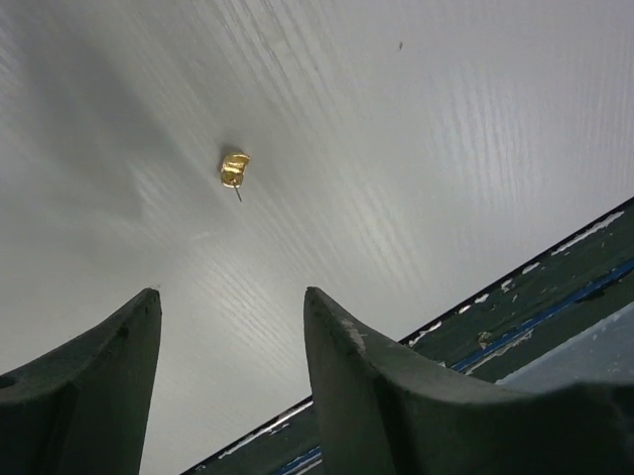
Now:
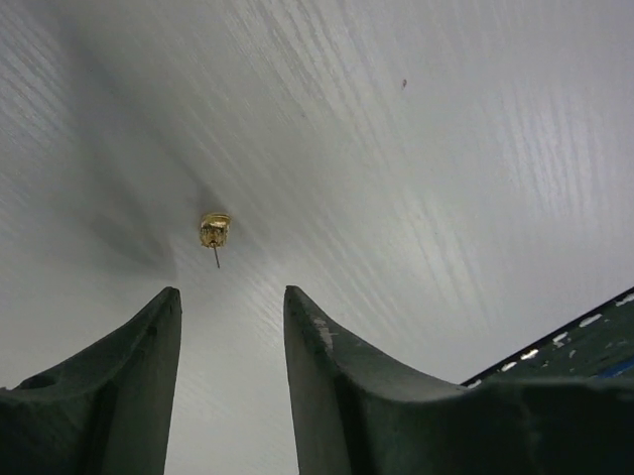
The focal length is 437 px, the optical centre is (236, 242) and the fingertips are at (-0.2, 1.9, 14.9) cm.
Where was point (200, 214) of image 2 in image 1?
[221, 155]
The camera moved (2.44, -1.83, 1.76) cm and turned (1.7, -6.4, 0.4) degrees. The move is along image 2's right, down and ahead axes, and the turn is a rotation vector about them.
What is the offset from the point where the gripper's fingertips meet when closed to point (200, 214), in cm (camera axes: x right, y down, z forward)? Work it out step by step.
Match in image 1: (221, 155)
Lens distortion: small
Corrected for the turn = (221, 155) rotated by (-1.7, 6.4, -0.4) degrees = (269, 168)
Shift in x = 269 − 200 = 69 px
Pixels from centre = 269 − 236 = 33 px
Depth = (focal length × move right − pixels from centre × move ahead) / shift = (437 × 2.44 − 33 × 1.76) / 69 = (1066.28 − 58.08) / 69 = 1008.2 / 69 = 14.6 cm
Right of the camera = (x − centre x) × depth / focal length = (200 − 236) × 14.6 / 437 = -1.2 cm
Down from the camera = (y − centre y) × depth / focal length = (214 − 242) × 14.6 / 437 = -0.9 cm
From the fingertips = (right, down, depth) − fingertips = (-1.2, -0.9, 14.6) − (-0.2, 1.9, 14.9) = (-1.0, -2.8, -0.3) cm
Between the fingers? no
